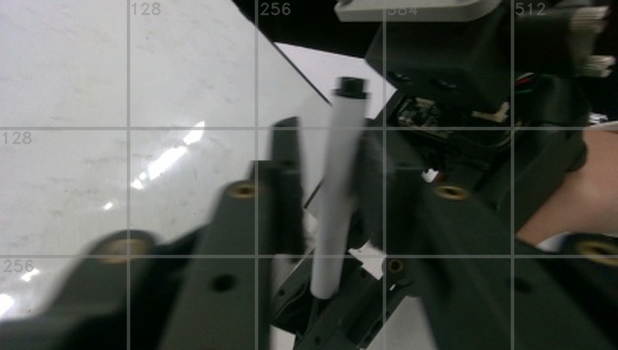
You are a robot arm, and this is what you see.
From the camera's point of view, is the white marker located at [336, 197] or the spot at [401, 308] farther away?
the spot at [401, 308]
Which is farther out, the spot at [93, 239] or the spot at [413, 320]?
the spot at [413, 320]
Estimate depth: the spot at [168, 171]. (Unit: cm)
19.4 cm
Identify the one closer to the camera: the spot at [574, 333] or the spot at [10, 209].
the spot at [574, 333]
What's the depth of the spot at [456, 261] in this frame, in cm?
5.8 cm
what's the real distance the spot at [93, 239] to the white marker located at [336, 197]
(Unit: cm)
13.5 cm
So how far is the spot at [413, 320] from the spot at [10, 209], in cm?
23.3 cm
